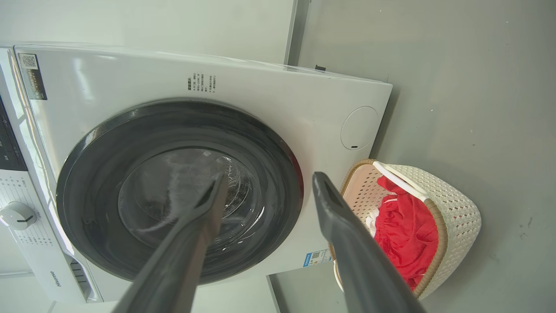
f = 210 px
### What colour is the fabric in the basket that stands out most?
The fabric that stands out most is red.

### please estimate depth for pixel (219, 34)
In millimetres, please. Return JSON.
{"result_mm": 843}

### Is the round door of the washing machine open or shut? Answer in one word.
Shut

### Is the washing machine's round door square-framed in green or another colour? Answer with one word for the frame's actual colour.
Black

